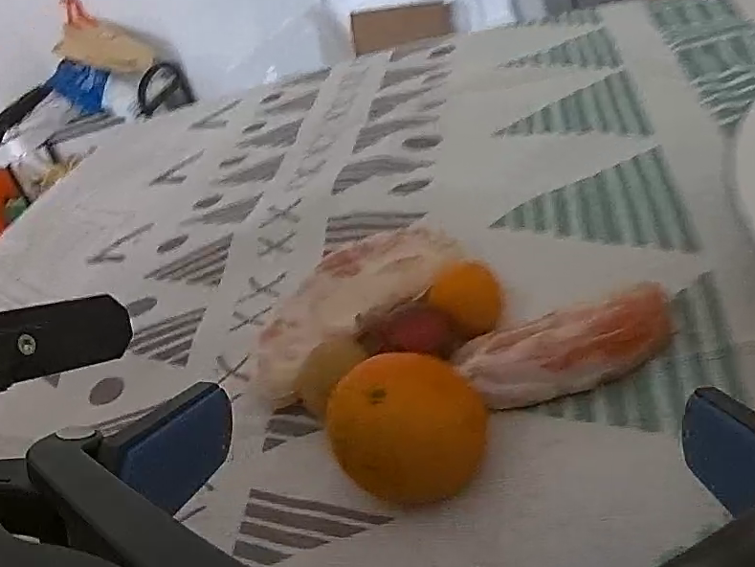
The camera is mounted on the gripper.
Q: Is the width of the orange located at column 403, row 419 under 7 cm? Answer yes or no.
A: Yes
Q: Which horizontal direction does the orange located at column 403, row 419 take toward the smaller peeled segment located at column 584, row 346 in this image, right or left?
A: Right
